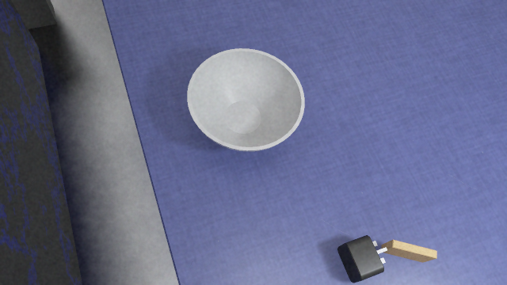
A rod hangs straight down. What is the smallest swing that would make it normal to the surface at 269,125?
42°
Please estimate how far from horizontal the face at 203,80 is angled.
60°
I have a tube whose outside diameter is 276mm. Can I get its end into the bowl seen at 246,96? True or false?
False
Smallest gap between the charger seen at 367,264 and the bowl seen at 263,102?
144mm
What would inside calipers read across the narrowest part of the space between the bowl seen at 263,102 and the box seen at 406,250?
178mm
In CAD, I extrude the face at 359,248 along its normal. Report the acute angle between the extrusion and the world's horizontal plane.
90°
